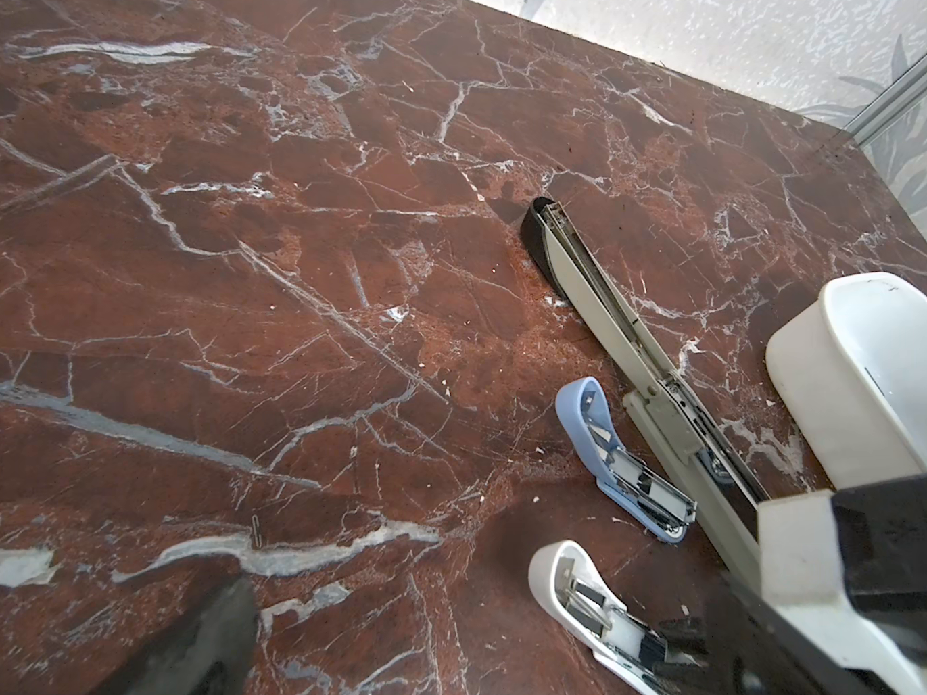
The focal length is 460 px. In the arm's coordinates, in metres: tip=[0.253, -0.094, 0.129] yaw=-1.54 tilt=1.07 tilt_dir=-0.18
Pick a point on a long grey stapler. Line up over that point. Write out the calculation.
Long grey stapler: pixel (624, 329)
Going straight down, the gripper lands at: (369, 628)
Offset right in the image ≈ 0.140 m
Offset up in the image ≈ 0.153 m
Image right, in the arm's axes = (cos(yaw), sin(yaw)) = (cos(-1.54), sin(-1.54)) = (0.031, -1.000)
Image up, in the arm's axes = (-sin(yaw), cos(yaw)) = (1.000, 0.031)
Move = offset right · image right + offset up · image up = 0.140 · (0.031, -1.000) + 0.153 · (1.000, 0.031) = (0.157, -0.135) m
Goal = tip + move = (0.253, -0.094) + (0.157, -0.135) = (0.410, -0.229) m
Length of the move = √(0.157² + (-0.135)²) = 0.207 m
Lined up already (within 0.02 m)? 0.207 ≥ 0.02, so no
